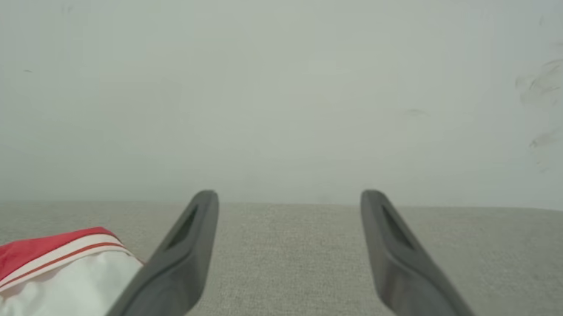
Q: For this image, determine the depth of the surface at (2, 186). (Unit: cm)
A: Roughly 72.4 centimeters.
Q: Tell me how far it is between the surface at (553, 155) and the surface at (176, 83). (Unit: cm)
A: It's about 62.7 centimeters.
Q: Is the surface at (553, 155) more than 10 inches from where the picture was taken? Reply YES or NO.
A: YES.
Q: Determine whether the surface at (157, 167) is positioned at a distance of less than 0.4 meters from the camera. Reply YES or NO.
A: NO.
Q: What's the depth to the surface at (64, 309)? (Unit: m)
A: Its depth is about 0.202 meters.
